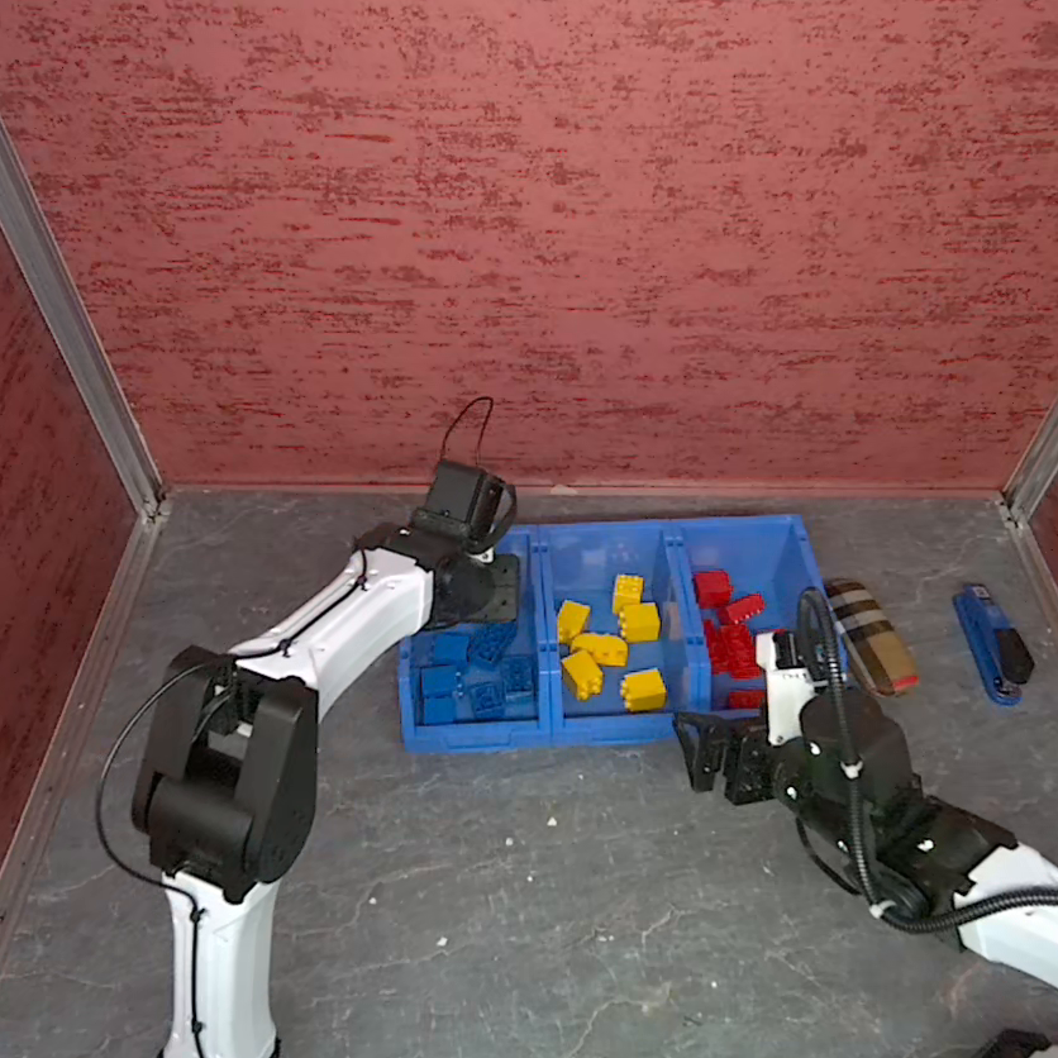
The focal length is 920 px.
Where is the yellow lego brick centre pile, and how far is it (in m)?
(638, 622), 1.065 m
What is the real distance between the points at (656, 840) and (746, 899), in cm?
10.3
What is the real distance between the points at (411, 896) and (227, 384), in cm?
66.3
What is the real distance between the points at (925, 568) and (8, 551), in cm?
106.7
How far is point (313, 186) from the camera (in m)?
0.93
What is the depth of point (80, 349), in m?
1.07
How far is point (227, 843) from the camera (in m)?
0.54
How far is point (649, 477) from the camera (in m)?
1.26
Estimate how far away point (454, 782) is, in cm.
97.1
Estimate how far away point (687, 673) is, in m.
0.95
